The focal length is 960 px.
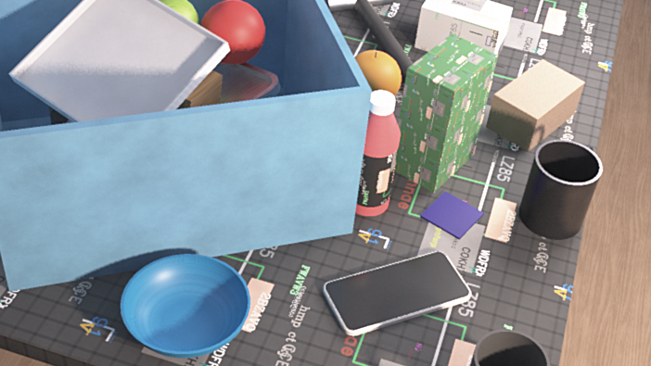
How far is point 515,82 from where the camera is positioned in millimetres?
1328

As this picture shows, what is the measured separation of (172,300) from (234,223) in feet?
0.36

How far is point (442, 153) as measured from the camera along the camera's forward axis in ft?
3.92

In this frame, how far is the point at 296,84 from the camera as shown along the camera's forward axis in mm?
1293

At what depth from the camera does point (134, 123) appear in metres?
0.96

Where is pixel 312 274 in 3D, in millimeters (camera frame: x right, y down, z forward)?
(-15, 107, 1123)

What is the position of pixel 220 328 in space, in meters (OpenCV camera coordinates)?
(-0.114, 0.158, 1.051)

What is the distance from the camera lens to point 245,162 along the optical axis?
104.3cm

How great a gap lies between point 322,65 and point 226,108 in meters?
0.21

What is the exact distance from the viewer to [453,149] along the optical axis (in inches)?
48.08

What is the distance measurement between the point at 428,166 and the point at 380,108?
15.2 cm

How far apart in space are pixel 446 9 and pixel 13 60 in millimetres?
613

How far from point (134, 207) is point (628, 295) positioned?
142.1cm

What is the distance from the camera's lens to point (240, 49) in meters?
1.16

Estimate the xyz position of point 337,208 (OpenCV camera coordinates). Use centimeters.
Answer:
(1.4, 3.0, 113.7)

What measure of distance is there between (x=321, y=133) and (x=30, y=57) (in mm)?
344

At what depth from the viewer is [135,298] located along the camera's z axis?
3.451ft

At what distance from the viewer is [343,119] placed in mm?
1041
